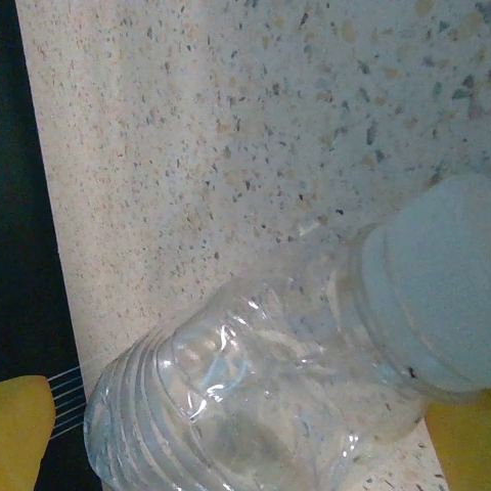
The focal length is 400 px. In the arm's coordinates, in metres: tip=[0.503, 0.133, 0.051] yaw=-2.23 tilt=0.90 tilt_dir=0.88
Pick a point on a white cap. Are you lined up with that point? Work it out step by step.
White cap: pixel (461, 268)
Spot straight below the gripper: (304, 358)
Gap right in the image ≈ 0.032 m
Gap up in the image ≈ 0.040 m
Image right, in the arm's axes = (cos(yaw), sin(yaw)) = (cos(-2.23), sin(-2.23)) = (-0.612, -0.790)
Image up, in the arm's axes = (-sin(yaw), cos(yaw)) = (0.790, -0.612)
Move = gap right × image right + gap up × image up = 0.032 × (-0.612, -0.790) + 0.040 × (0.790, -0.612) = (0.012, -0.050) m
Target = tip + move = (0.503, 0.133) + (0.012, -0.050) = (0.515, 0.083) m
Distance to move = √(0.012² + (-0.050)²) = 0.051 m
Lined up (within 0.02 m)? 0.051 ≥ 0.02, so no
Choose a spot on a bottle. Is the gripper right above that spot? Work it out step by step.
Bottle: pixel (282, 388)
Spot straight below the gripper: (304, 358)
Gap right in the image ≈ -0.003 m
Gap up in the image ≈ -0.010 m
Image right, in the arm's axes = (cos(yaw), sin(yaw)) = (cos(-2.23), sin(-2.23)) = (-0.612, -0.790)
Image up, in the arm's axes = (-sin(yaw), cos(yaw)) = (0.790, -0.612)
Move = gap right × image right + gap up × image up = -0.003 × (-0.612, -0.790) + (-0.010) × (0.790, -0.612) = (-0.006, 0.008) m
Target = tip + move = (0.503, 0.133) + (-0.006, 0.008) = (0.497, 0.141) m
Distance to move = √((-0.006)² + 0.008²) = 0.010 m
Lined up (within 0.02 m)? 0.010 < 0.02, so yes
